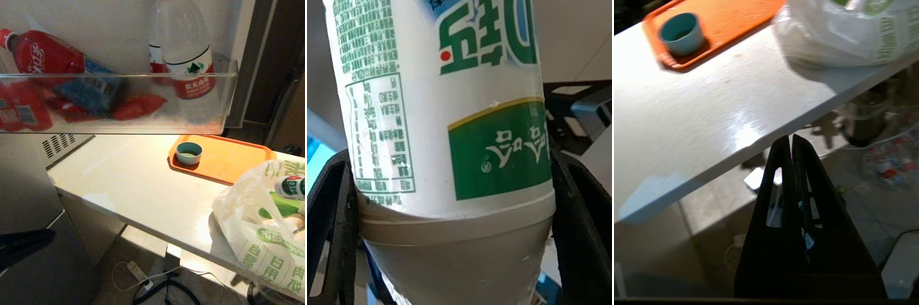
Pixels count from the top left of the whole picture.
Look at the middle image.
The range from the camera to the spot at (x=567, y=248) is 0.111 m.
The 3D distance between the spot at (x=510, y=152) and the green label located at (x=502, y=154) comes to 0.002 m.
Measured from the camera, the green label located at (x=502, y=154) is 0.104 m away.
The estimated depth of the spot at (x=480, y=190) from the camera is 0.102 m.
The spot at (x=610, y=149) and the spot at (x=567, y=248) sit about 0.450 m from each other.
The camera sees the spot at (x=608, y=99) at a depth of 0.605 m.
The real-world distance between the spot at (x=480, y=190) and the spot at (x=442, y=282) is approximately 0.026 m.
